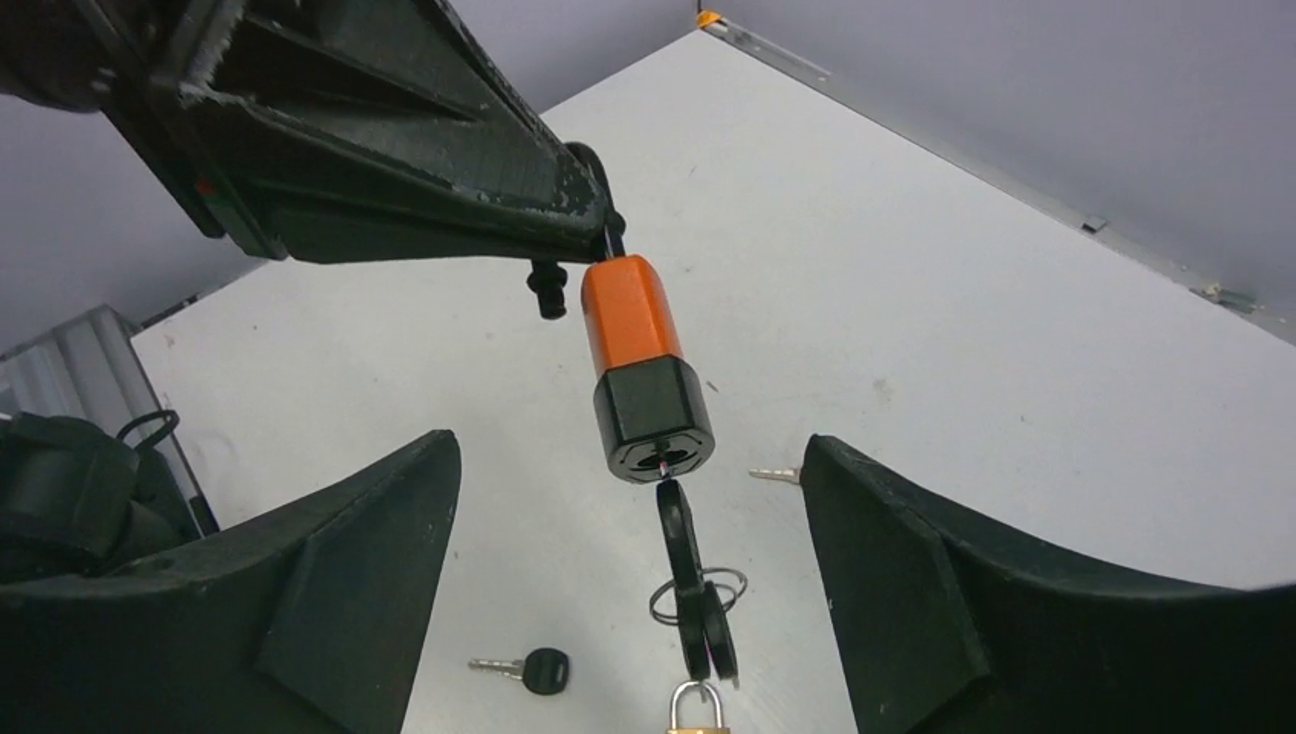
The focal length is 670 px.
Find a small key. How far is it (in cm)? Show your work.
Location: (541, 672)
Edge pixels: (486, 671), (569, 671)
Span in pixels = 569 − 486 = 83 px
Real span ≈ 5.3 cm
Distance from the camera = focal length × real span ÷ span in pixels = 670 × 5.3 ÷ 83 = 42.8 cm
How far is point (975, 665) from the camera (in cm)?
7.4
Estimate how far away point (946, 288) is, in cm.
55.7
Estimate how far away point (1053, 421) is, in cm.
47.9
